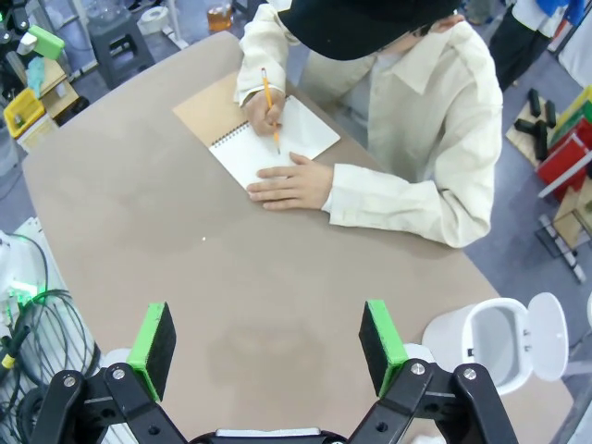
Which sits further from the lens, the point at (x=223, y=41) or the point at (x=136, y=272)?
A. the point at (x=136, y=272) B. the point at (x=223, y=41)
B
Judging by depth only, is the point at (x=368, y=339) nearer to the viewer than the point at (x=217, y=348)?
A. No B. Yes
B
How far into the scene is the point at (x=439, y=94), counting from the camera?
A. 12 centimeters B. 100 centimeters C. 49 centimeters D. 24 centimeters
C
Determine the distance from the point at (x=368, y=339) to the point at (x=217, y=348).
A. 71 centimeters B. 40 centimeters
B
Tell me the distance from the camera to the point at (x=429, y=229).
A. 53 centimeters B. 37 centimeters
A
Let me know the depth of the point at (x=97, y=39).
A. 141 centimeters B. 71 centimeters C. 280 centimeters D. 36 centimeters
A
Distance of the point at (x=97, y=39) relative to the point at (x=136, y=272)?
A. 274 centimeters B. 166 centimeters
B
